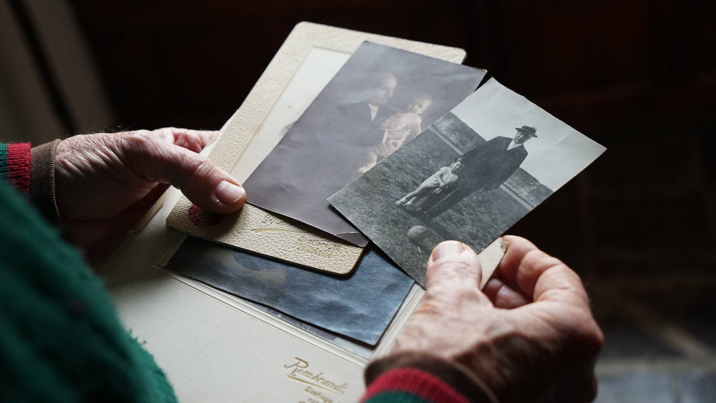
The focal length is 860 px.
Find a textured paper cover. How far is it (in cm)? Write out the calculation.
Location: (244, 130)
Edges: (248, 249), (341, 28)
Apparent size = √((341 − 248)² + (249 − 28)²) = 240 px
Actual size ≈ 14.7 cm
Depth = focal length × actual size / apparent size = 860 × 14.7 / 240 = 52.7 cm
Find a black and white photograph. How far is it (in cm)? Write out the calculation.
Location: (466, 178)
Edges: (359, 227), (571, 128)
Apparent size = √((571 − 359)² + (227 − 128)²) = 234 px
Actual size ≈ 13.0 cm
Depth = focal length × actual size / apparent size = 860 × 13.0 / 234 = 47.8 cm
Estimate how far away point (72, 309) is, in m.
0.33
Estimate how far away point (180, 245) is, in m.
0.50
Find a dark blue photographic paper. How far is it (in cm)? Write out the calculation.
Location: (302, 286)
Edges: (171, 260), (399, 305)
Apparent size = √((399 − 171)² + (305 − 260)²) = 232 px
Actual size ≈ 12.3 cm
Depth = focal length × actual size / apparent size = 860 × 12.3 / 232 = 45.6 cm
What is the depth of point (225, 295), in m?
0.46
